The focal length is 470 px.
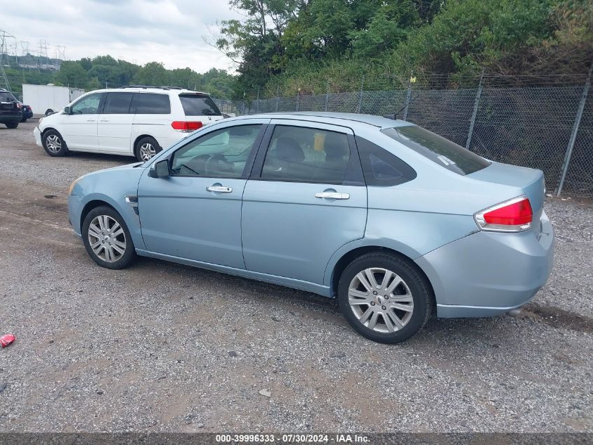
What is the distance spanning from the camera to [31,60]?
67.2 metres

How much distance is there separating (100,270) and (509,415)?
4.04 metres

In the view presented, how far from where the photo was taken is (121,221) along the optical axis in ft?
15.7

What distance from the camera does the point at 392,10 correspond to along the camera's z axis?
22957mm

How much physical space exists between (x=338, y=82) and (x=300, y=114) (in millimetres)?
17003

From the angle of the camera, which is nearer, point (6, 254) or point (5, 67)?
point (6, 254)

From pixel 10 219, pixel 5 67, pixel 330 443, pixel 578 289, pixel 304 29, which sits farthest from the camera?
pixel 5 67

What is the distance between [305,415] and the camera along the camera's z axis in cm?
281

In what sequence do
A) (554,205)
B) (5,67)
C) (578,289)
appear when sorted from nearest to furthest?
1. (578,289)
2. (554,205)
3. (5,67)

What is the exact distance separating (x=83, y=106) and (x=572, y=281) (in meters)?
11.6

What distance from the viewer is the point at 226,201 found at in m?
4.10

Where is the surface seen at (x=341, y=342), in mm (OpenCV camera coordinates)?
(347, 934, 3660)

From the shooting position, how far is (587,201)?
9.14 m

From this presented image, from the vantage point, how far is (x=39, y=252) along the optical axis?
5517 mm

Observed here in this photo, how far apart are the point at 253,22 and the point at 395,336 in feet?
112

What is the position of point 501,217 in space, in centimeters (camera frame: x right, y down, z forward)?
(137, -3, 316)

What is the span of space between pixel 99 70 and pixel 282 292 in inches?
3150

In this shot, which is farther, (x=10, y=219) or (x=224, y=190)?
(x=10, y=219)

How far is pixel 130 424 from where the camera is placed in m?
2.71

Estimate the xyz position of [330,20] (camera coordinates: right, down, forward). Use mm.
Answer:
(1872, -11129, 25892)

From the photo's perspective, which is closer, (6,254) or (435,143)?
(435,143)

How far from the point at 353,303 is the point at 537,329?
5.42ft

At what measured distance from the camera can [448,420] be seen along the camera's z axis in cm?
280
